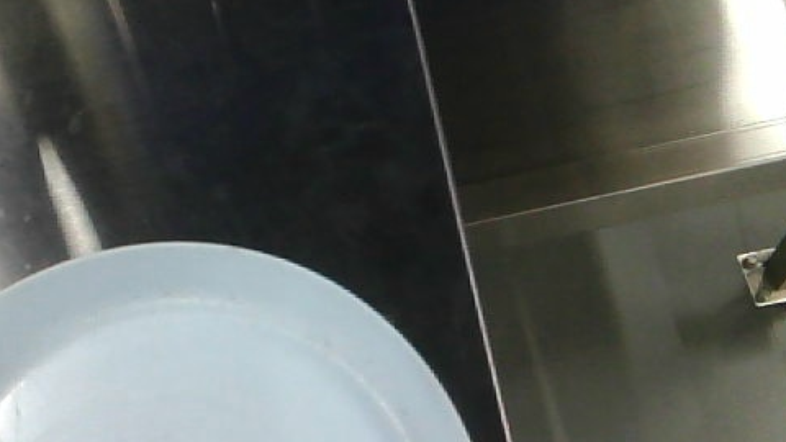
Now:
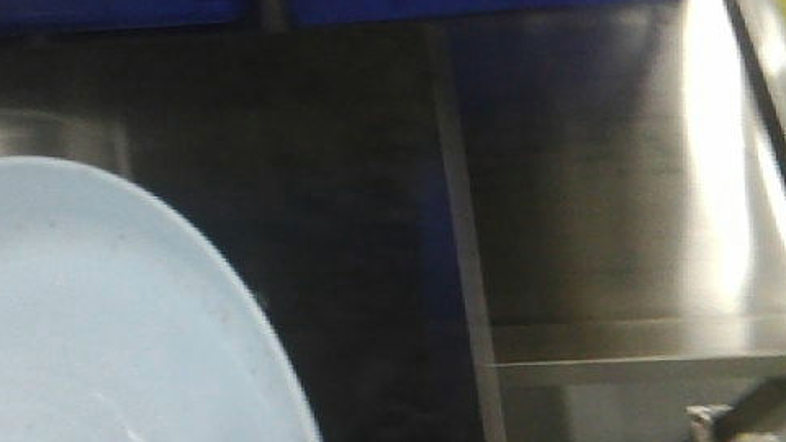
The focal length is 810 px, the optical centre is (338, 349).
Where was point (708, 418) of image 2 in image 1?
[757, 263]
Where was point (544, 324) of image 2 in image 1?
[554, 171]
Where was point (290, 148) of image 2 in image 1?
out of view
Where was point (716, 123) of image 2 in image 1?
out of view
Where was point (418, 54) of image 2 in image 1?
out of view
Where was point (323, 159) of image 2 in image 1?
out of view
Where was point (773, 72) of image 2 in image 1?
out of view
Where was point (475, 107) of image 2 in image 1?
out of view
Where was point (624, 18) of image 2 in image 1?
out of view
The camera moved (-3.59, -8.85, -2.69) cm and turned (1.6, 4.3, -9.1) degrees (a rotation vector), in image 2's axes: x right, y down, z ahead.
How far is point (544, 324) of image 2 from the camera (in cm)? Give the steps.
In image 1: (554, 171)
Lens distortion: small
Corrected for the turn = (554, 171) rotated by (-1.6, -4.3, 9.1) degrees = (512, 228)
Shift in y = 228 - 324 = -96 px
Pixels from centre = 228 - 349 = -121 px
Depth = (focal length * move down - pixels from centre * move ahead) / shift = (810 * (-8.85) - (-121) * (-2.69)) / (-96) = (-7168.5 - 325.49) / (-96) = -7493.99 / (-96) = 78.1 cm
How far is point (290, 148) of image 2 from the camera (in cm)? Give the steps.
In image 1: out of view, so can't triangulate
Depth ~ 34.6 cm
